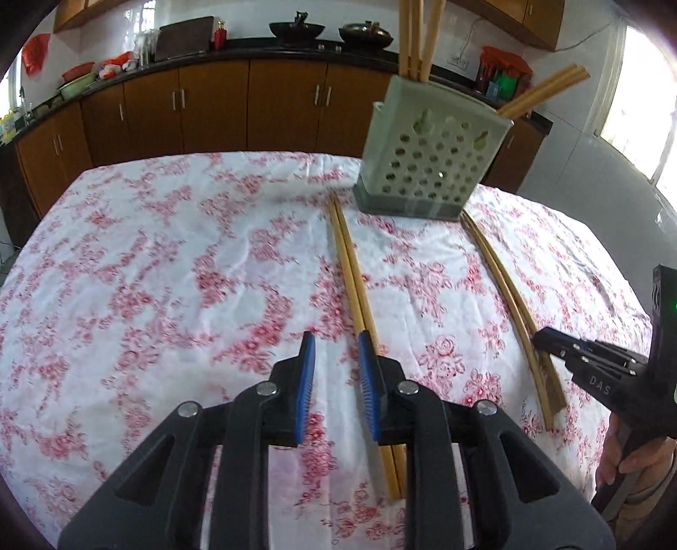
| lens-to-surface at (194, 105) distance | 97.7 centimeters |
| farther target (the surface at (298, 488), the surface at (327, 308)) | the surface at (327, 308) |
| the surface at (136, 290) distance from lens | 15.7 centimeters |
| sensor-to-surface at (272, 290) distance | 18.2 centimeters |
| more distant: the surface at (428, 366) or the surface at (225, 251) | the surface at (225, 251) |
